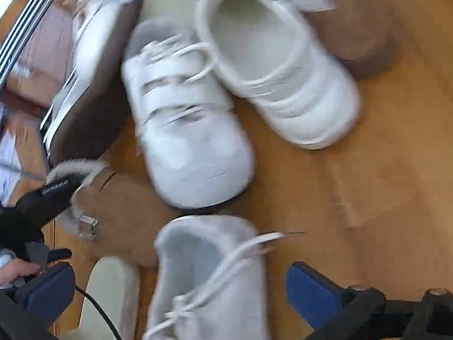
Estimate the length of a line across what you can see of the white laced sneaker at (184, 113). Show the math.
Actual size ≈ 10.0 cm
Endpoints: (136, 134), (227, 95)
Size in pixels = √((227 - 136)² + (134 - 95)²) = 99 px
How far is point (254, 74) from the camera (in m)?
0.30
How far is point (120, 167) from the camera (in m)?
0.53
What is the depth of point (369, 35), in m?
0.27
